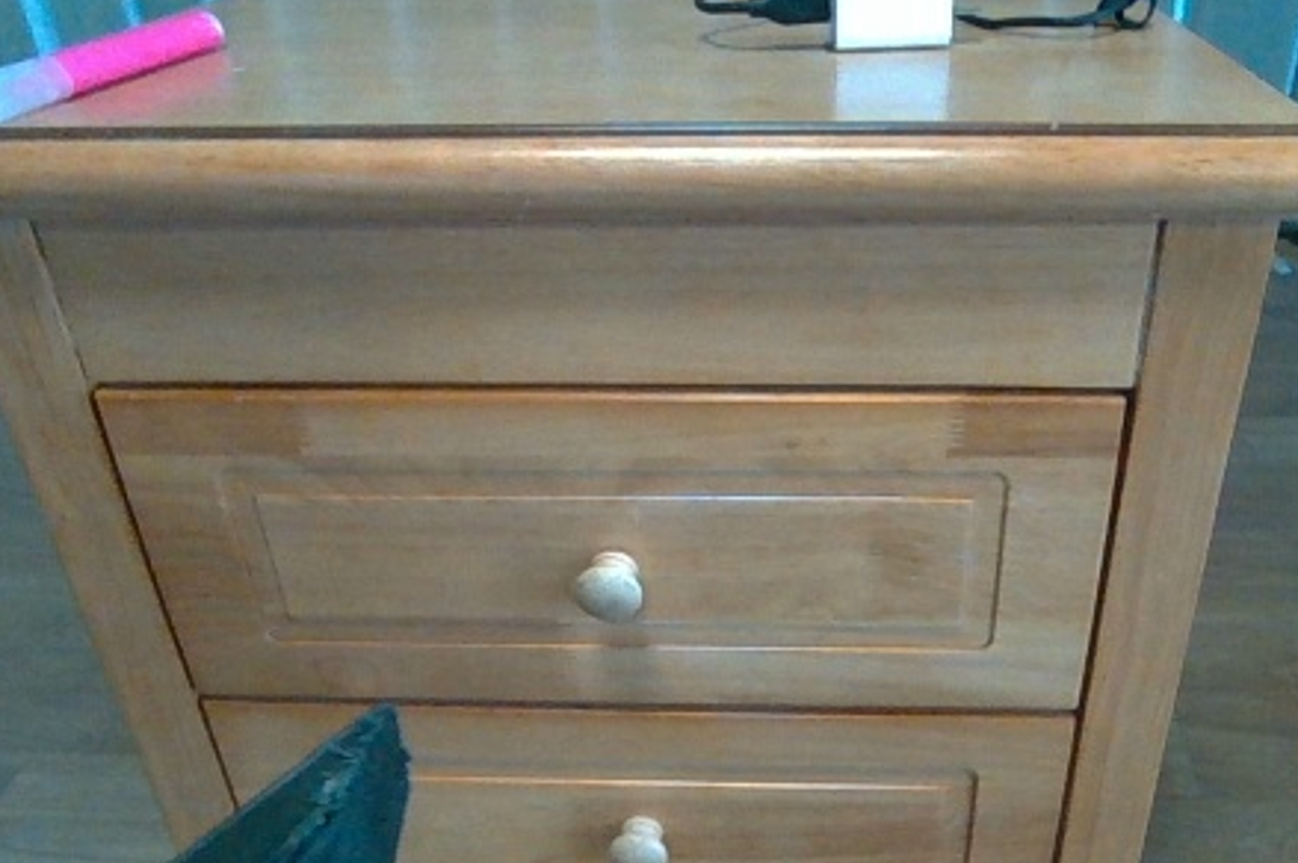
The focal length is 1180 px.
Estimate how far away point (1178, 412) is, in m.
0.410
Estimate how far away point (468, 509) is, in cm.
44.4
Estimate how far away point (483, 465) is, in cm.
43.4
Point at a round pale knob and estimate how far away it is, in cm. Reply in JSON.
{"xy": [610, 592], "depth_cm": 43.7}
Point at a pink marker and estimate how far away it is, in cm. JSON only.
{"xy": [1, 96], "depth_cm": 38.3}
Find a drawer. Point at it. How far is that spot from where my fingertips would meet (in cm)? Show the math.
Where the fingertips would meet: at (861, 736), depth ≈ 10.0 cm
Drawer: at (356, 545), depth ≈ 45.6 cm
Ahead = object depth - fingertip depth = 45.6 - 10.0 = 35.6 cm
Right of the fingertips ≈ -16.8 cm
Down from the fingertips ≈ 0.6 cm
Straight-line distance = √(ahead² + right² + down²) = √(35.6² + (-16.8)² + 0.6²) = 39.4 cm
